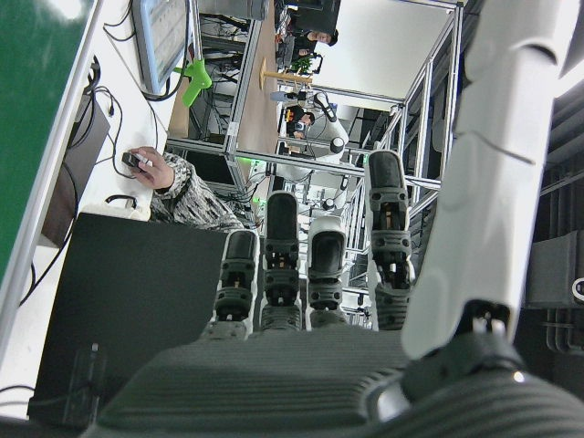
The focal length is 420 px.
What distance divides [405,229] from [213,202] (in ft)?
3.610

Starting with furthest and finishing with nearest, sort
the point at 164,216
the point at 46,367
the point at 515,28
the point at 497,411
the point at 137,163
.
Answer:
1. the point at 164,216
2. the point at 137,163
3. the point at 46,367
4. the point at 515,28
5. the point at 497,411

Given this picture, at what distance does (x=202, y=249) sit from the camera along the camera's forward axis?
0.580m

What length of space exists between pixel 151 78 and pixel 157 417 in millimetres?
1014

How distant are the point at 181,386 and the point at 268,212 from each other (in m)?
0.140

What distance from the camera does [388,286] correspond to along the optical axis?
0.181 metres

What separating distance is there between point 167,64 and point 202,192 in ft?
1.208

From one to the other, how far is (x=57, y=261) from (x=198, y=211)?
59.2 cm

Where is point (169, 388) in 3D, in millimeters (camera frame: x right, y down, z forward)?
(-27, 37, 93)

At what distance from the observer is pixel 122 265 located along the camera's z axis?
580mm

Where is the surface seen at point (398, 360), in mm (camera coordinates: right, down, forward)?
(25, 33, 101)

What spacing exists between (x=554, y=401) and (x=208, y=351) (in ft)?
0.246

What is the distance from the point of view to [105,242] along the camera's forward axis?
0.588 m

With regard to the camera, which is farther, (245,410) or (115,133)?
(115,133)

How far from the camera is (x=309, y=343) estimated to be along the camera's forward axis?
11.0 cm

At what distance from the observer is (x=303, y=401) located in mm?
87

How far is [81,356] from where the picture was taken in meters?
0.561

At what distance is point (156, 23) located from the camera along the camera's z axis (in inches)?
36.93

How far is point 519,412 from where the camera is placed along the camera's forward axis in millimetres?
74

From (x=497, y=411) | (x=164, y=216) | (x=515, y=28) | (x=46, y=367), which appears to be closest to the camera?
(x=497, y=411)

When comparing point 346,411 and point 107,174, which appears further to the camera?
point 107,174

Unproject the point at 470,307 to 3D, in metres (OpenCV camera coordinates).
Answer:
(0.036, 0.017, 0.086)

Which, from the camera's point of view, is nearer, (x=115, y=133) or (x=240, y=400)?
(x=240, y=400)
